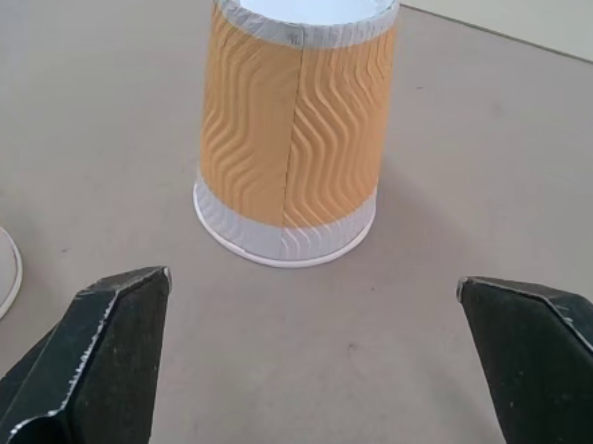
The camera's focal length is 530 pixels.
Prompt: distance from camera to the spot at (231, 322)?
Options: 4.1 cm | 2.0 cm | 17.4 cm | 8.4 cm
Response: 17.4 cm

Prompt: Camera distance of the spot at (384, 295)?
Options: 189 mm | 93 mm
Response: 189 mm

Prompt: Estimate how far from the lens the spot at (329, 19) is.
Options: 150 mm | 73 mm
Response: 150 mm

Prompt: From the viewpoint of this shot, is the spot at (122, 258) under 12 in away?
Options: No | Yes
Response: Yes

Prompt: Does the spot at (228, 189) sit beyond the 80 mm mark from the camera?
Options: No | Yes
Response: Yes

